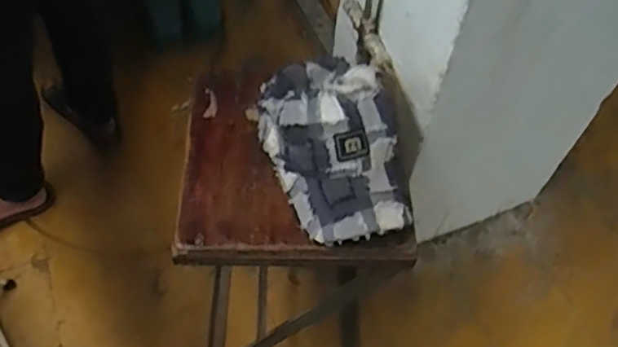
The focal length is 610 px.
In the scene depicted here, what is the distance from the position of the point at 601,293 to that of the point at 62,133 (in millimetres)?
1219

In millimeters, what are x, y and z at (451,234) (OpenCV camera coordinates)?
(312, 133, 1346)

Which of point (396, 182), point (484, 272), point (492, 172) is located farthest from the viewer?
point (484, 272)

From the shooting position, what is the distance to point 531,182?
4.292ft

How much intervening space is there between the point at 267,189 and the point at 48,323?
66.0cm

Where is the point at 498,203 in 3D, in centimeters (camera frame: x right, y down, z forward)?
(41.0, 6.4, 132.8)

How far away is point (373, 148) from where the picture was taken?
74.0 centimetres

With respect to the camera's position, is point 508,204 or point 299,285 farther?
point 508,204

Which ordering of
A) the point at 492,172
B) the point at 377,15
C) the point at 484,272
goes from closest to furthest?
the point at 377,15 → the point at 492,172 → the point at 484,272

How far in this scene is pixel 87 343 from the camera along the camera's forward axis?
1.173 meters

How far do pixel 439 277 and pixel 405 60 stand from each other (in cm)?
51.1

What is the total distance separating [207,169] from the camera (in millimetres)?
801

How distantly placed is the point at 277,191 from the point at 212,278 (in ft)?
1.700

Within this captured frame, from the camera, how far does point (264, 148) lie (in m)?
0.771

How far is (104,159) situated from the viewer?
1.383m

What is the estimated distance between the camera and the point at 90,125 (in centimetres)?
139.2

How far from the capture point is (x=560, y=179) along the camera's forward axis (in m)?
1.462

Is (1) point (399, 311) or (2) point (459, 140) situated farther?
(1) point (399, 311)

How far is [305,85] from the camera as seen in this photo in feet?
2.651

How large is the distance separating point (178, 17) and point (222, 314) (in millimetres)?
851

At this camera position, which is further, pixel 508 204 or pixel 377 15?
pixel 508 204

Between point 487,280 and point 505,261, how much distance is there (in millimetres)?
65

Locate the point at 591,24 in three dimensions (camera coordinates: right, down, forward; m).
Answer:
(0.417, -0.220, 0.906)
